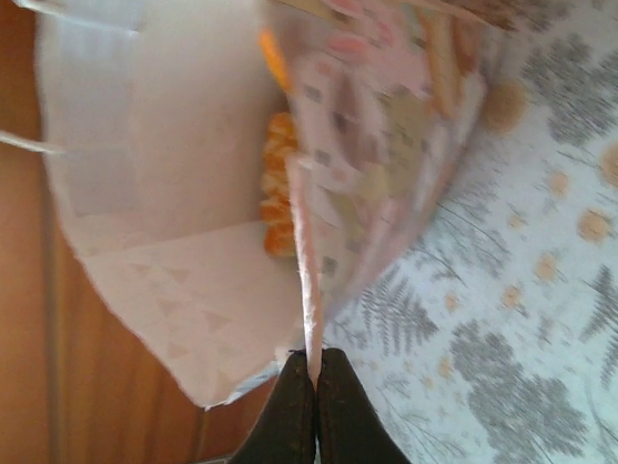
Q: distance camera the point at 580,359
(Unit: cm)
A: ~26.8 cm
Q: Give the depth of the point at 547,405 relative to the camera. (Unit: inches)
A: ~11.3 in
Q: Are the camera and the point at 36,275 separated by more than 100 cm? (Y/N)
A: N
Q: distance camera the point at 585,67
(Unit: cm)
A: ~27.1 cm
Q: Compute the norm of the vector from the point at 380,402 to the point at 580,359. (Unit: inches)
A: ~9.4 in
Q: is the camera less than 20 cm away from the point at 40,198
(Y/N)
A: N
